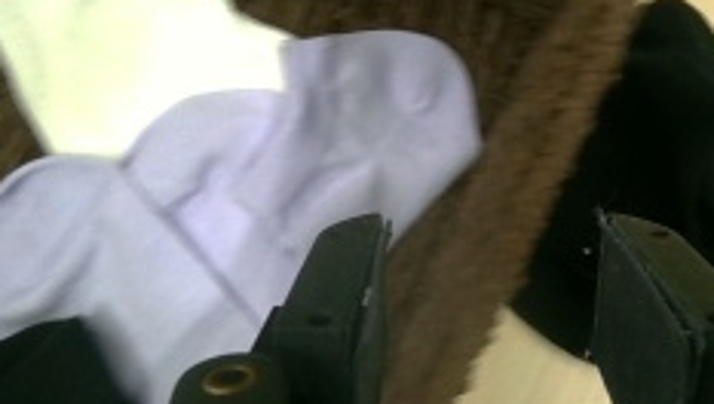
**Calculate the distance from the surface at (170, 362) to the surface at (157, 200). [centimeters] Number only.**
5.8

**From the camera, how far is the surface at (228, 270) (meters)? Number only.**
0.231

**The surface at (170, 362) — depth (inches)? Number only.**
9.4

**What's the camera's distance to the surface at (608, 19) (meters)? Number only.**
0.144

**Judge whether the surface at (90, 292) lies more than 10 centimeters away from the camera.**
yes

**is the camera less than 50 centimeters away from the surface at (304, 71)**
yes

